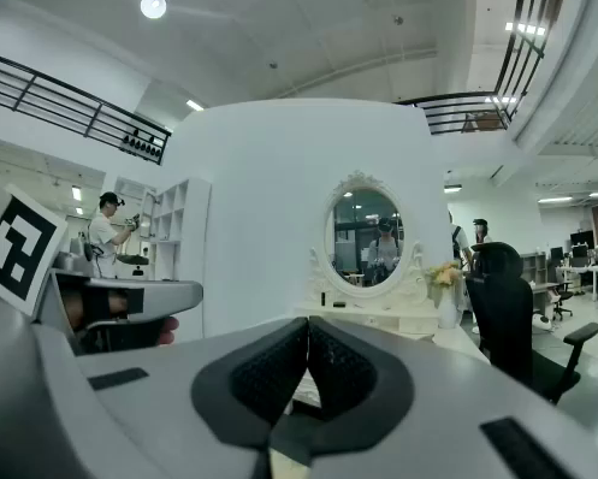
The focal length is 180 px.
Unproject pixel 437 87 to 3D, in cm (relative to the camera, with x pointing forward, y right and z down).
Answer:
(304.4, 358.3, -389.3)

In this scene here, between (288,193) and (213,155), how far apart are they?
4.376 feet

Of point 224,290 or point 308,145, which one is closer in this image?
point 308,145

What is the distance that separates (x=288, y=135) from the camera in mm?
1348

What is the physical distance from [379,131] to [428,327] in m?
1.12

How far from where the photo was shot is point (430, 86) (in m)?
3.13

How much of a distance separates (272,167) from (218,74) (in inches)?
184.21

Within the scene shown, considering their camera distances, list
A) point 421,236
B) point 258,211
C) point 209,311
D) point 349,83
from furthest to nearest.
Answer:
point 349,83 > point 209,311 > point 258,211 > point 421,236

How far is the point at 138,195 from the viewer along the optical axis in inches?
105.01

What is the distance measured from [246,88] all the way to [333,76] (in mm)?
2468

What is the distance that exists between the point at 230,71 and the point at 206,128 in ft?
9.99

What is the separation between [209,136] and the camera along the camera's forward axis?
6.862 feet

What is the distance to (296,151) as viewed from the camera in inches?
50.39

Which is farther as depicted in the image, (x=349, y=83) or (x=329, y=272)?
(x=349, y=83)

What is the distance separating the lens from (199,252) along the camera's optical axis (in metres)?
1.69

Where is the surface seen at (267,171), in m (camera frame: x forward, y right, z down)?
(1.405, -0.258, -0.551)

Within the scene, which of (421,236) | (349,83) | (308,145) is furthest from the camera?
(349,83)

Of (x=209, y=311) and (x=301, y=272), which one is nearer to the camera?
(x=301, y=272)

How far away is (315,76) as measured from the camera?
372.2 centimetres

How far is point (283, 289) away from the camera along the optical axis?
47.28 inches

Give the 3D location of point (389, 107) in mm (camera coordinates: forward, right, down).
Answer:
(973, 613, -891)

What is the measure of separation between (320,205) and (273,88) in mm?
5061

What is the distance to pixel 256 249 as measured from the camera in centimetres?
136.9
